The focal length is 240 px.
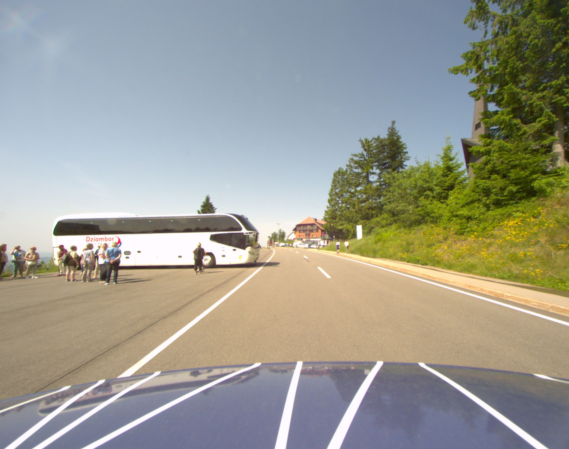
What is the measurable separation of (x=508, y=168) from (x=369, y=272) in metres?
9.24

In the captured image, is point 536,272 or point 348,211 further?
point 348,211

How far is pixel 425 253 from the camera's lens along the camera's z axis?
47.5ft

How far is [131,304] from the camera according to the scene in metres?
6.94

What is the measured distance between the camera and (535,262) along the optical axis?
26.0ft

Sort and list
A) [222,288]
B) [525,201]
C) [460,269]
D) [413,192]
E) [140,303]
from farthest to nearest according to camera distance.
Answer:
[413,192] > [525,201] > [460,269] > [222,288] > [140,303]

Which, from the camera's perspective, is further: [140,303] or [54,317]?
[140,303]

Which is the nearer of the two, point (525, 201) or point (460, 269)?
point (460, 269)

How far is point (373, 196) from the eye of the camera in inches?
1756

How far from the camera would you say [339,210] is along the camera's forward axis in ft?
178

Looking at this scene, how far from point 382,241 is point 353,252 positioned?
5.15 metres

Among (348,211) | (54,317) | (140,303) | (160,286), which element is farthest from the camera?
(348,211)

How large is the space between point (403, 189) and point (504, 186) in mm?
8190

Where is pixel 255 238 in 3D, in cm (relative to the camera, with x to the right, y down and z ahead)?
(-200, 105, 1687)

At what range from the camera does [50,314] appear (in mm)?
6301

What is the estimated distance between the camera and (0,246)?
1225cm

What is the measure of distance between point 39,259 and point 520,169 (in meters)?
24.8

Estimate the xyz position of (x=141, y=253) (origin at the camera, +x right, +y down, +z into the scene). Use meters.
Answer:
(-8.74, 1.82, 15.14)

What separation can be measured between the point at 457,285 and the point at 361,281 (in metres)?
3.23

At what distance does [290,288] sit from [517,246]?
995cm

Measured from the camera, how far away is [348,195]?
55.4 m

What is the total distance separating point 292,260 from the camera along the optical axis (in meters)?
20.3

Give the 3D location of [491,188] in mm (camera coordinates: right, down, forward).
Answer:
(11686, -2041, 12763)
